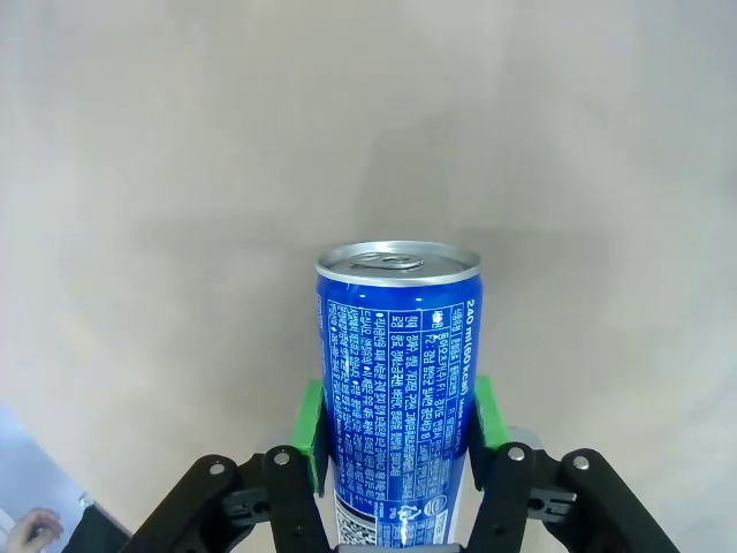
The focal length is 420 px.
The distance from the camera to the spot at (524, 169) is 168 millimeters.
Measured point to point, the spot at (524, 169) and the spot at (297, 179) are 99 millimeters apart.
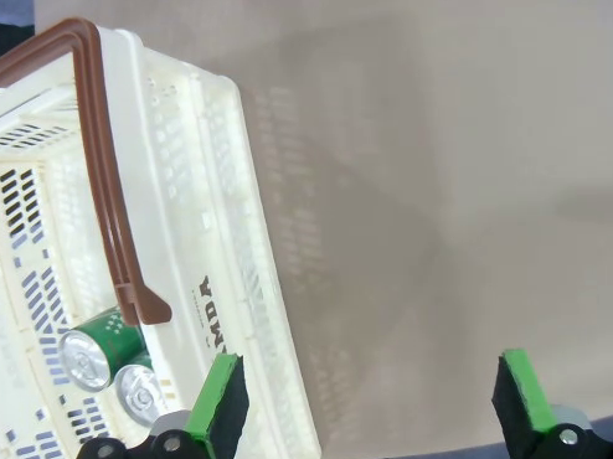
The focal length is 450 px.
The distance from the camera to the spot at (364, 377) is 394 millimeters.
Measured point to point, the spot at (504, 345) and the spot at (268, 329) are 206 millimeters apart.
